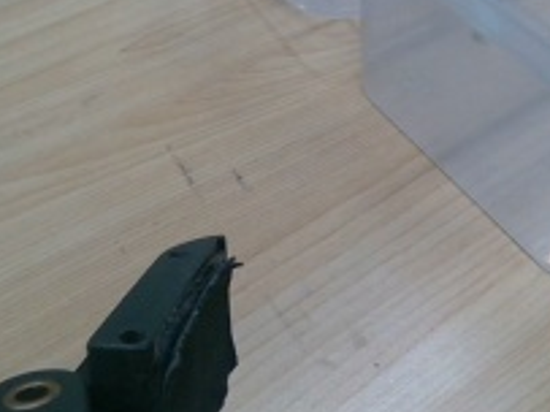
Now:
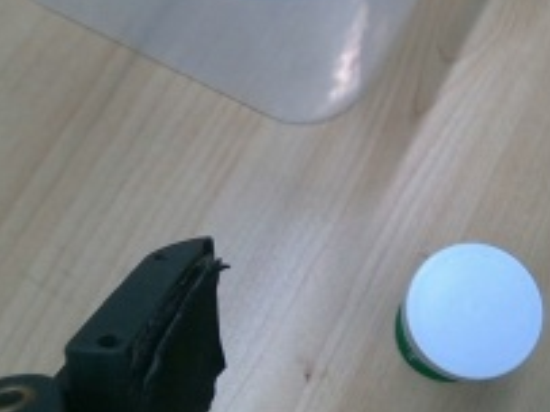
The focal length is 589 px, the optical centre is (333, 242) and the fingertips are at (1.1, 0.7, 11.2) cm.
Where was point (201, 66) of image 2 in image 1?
[488, 195]
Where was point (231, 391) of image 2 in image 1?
out of view
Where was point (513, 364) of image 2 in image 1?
out of view
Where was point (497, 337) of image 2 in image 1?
out of view
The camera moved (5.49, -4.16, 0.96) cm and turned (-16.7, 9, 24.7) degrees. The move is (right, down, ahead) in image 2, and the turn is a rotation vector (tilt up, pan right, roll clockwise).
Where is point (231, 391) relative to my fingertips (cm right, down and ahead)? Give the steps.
In image 1: out of view, so can't triangulate
Depth by eye ≈ 21.9 cm
Right of the camera = (x − centre x) × depth / focal length = (231 − 333) × 21.9 / 589 = -3.8 cm
Down from the camera = (y − centre y) × depth / focal length = (391 − 242) × 21.9 / 589 = 5.5 cm
Offset = (right, down, depth) − fingertips = (-3.8, 5.5, 21.9) − (1.1, 0.7, 11.2) = (-4.9, 4.8, 10.7) cm
If I closed now, would that point be between the fingertips? no
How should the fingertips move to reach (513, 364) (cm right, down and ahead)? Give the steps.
In image 1: out of view, so can't triangulate
Depth by eye ≈ 16.7 cm
Right of the camera = (x − centre x) × depth / focal length = (513 − 333) × 16.7 / 589 = 5.1 cm
Down from the camera = (y − centre y) × depth / focal length = (364 − 242) × 16.7 / 589 = 3.5 cm
Offset = (right, down, depth) − fingertips = (5.1, 3.5, 16.7) − (1.1, 0.7, 11.2) = (4.0, 2.8, 5.5) cm
If I closed now, would that point be between the fingertips? no
